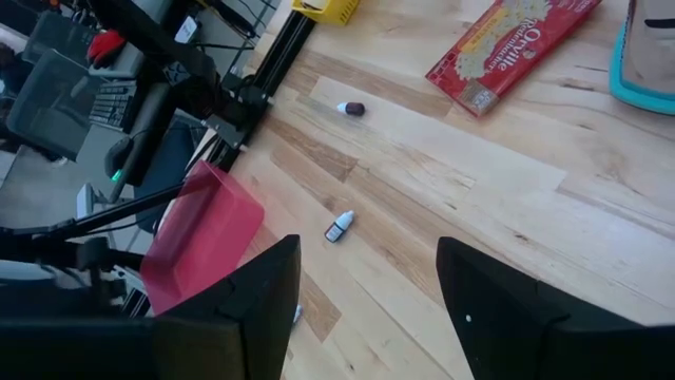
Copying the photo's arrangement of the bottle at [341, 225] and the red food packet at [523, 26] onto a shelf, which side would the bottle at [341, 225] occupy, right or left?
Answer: Left.
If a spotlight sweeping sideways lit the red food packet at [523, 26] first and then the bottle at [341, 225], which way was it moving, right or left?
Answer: Left.
